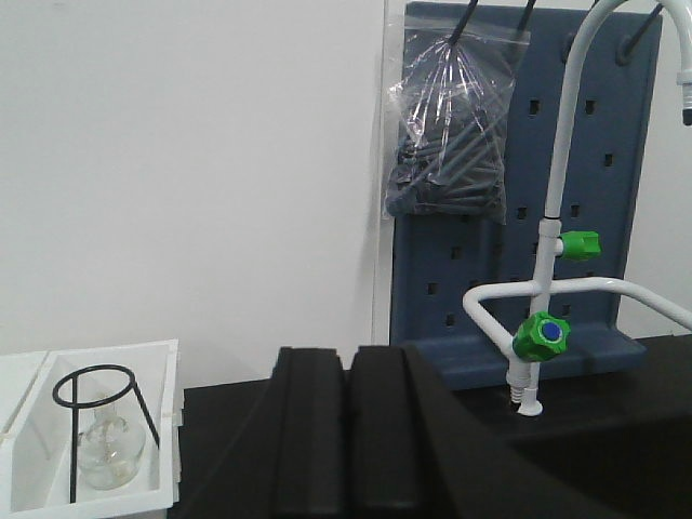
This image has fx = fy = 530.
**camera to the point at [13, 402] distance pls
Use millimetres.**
Close to 577mm.

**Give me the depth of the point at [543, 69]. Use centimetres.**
76.3cm.

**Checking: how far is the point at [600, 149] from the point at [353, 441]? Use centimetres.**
Roughly 85.4cm in a straight line.

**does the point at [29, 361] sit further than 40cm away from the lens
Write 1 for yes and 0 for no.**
1

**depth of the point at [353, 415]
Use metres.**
It's about 0.092m away.

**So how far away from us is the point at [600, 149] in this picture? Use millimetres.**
It's roughly 826mm from the lens.

